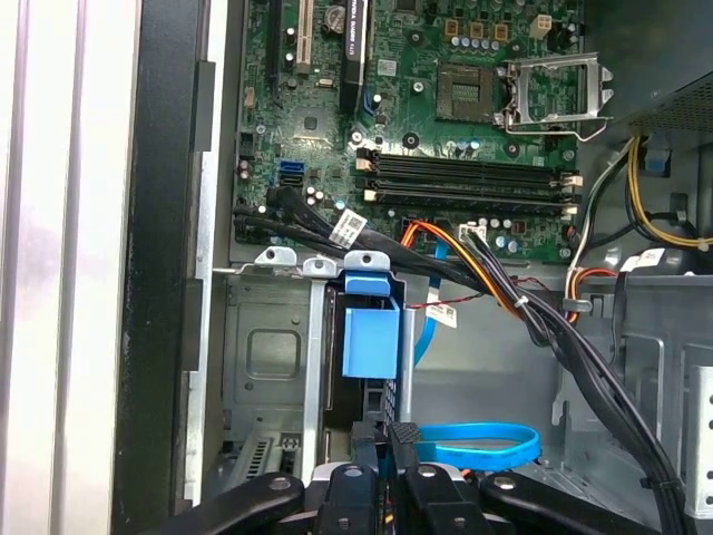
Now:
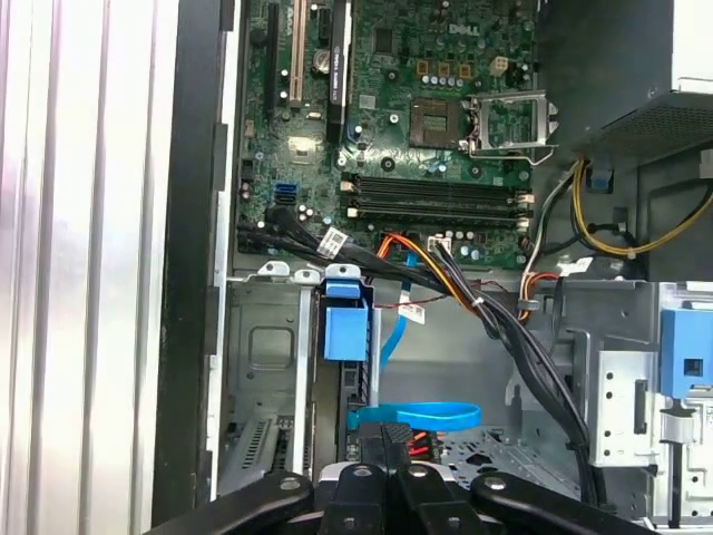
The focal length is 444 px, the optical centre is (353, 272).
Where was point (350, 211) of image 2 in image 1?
[367, 193]
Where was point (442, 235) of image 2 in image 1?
[475, 223]
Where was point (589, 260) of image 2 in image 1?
[660, 251]
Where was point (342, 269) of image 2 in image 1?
[366, 257]
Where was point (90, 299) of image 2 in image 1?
[64, 296]
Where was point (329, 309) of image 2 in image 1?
[348, 310]
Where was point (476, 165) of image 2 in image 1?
[513, 142]
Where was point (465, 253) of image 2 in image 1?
[501, 244]
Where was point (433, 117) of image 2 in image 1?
[464, 86]
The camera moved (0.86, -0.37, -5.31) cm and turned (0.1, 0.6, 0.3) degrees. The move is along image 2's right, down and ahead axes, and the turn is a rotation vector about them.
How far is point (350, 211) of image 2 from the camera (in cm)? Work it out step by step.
Match in image 1: (367, 193)
Lens distortion: small
Corrected for the turn = (367, 193) rotated by (-0.1, -0.6, -0.3) degrees = (362, 194)
Disparity in y = 194 − 211 = -17 px
Pixels from centre = 194 − 272 = -78 px
Depth = (focal length × move down − pixels from centre × move ahead) / disparity = (444 × (-0.37) − (-78) × (-5.31)) / (-17) = (-164.28 − 414.18) / (-17) = -578.46 / (-17) = 34.0 cm
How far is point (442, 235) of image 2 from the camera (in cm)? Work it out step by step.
Match in image 1: (475, 223)
Lens distortion: small
Corrected for the turn = (475, 223) rotated by (-0.1, -0.6, -0.3) degrees = (470, 223)
Disparity in x = 470 − 442 = 28 px
Pixels from centre = 470 − 353 = 117 px
Depth = (focal length × move right − pixels from centre × move ahead) / disparity = (444 × 0.86 − 117 × (-5.31)) / 28 = (381.84 − (-621.27)) / 28 = 1003.11 / 28 = 35.8 cm
